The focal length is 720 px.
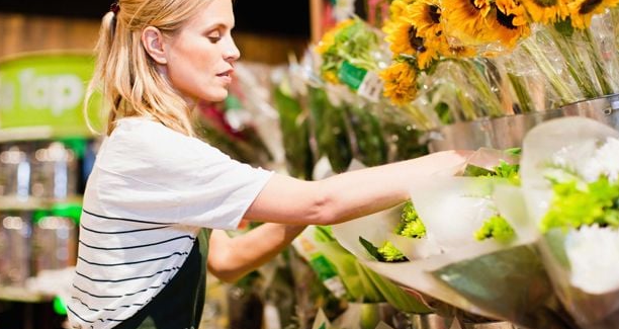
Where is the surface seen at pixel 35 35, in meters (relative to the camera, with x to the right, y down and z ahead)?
(-2.62, -1.23, 6.95)

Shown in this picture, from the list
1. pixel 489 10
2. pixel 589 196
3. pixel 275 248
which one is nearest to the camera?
pixel 589 196

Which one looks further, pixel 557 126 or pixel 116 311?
pixel 116 311

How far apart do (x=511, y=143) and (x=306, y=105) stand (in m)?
1.00

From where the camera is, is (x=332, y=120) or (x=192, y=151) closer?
(x=192, y=151)

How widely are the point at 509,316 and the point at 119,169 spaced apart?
678 mm

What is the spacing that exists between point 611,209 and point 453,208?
203 millimetres

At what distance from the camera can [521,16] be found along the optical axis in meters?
0.95

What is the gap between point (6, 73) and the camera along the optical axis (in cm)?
493

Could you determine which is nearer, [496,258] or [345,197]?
[496,258]

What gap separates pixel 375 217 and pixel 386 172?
0.09m

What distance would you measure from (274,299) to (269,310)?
0.15ft

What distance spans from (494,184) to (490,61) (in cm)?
49

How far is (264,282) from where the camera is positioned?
2.23 metres

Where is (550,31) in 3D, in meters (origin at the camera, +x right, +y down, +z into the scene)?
(0.36, -0.20, 1.05)

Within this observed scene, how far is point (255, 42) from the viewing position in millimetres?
7933

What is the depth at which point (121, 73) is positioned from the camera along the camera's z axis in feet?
4.42

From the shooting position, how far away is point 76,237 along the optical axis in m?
4.97

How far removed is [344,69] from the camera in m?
1.69

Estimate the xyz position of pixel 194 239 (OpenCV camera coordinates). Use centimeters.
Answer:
(-20, 13, 128)

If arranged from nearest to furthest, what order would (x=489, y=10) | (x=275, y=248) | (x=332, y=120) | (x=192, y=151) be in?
(x=489, y=10) → (x=192, y=151) → (x=275, y=248) → (x=332, y=120)

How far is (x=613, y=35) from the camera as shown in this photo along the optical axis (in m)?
1.05

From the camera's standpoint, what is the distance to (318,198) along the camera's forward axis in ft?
3.69
